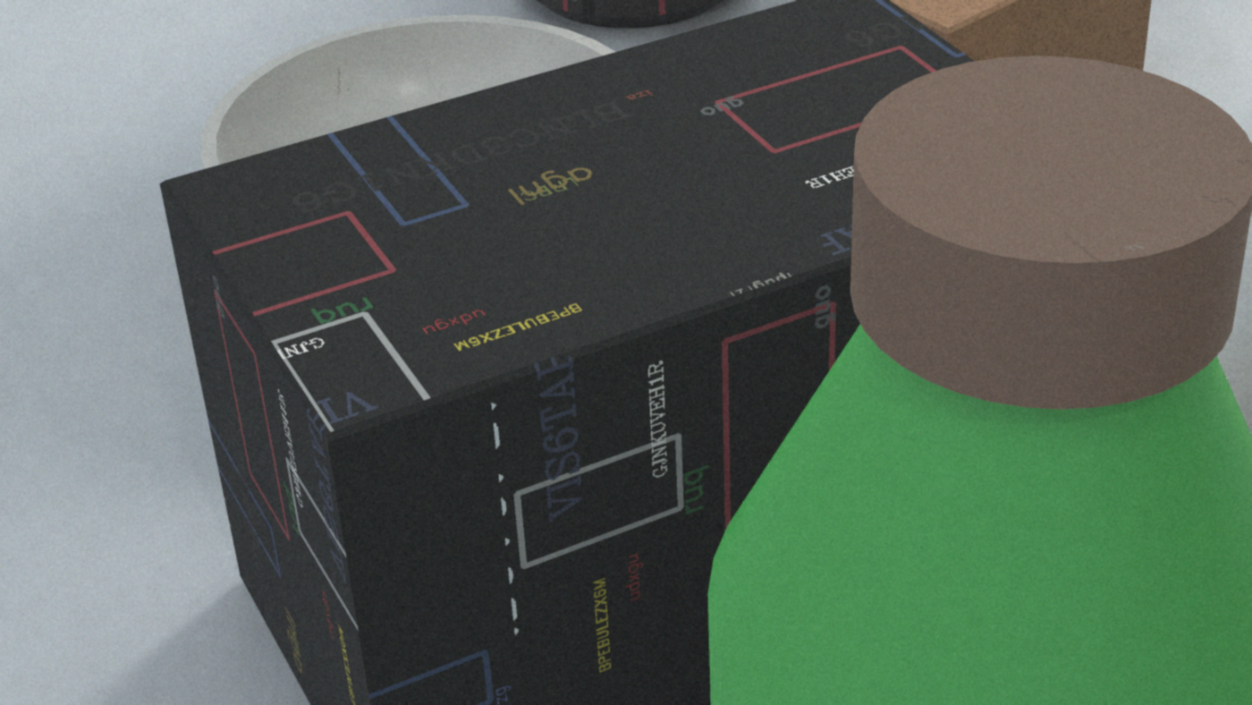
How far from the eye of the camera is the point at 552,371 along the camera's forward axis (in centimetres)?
26.2

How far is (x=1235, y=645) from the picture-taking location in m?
0.166

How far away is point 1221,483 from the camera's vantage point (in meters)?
0.164

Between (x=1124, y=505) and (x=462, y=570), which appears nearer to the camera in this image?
(x=1124, y=505)

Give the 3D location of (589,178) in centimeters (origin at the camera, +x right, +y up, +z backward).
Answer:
(-0.5, 2.5, -29.5)

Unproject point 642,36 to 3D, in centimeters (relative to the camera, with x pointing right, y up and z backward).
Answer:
(0.4, 7.5, -49.3)

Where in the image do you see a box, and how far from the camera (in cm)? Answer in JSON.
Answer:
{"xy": [531, 354], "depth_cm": 26.2}

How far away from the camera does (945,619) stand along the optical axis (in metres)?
0.163

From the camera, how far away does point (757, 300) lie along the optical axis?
272mm

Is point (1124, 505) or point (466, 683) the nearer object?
point (1124, 505)

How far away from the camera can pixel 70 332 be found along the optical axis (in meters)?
0.406

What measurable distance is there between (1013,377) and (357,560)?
5.07 inches

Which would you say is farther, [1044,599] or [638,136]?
[638,136]

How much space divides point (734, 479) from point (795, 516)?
4.51 inches

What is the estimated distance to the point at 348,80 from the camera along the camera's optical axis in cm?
44.8

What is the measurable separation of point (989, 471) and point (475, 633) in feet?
0.437

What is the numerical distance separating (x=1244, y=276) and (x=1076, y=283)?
27.2 centimetres

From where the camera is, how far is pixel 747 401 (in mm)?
281
